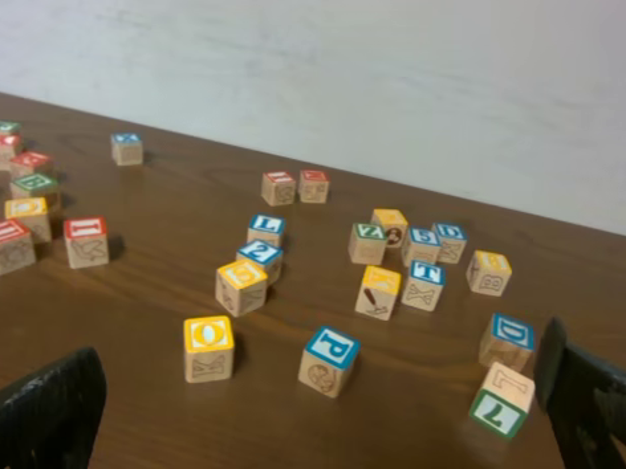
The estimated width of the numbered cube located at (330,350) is 1.3 inches.
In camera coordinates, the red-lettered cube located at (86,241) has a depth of 13.7 inches.
